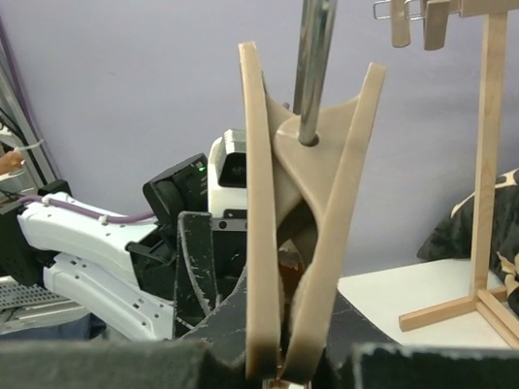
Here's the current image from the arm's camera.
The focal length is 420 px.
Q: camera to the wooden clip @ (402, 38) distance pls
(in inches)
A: 18.5
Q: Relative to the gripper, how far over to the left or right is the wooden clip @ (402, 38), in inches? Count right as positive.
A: 4.9
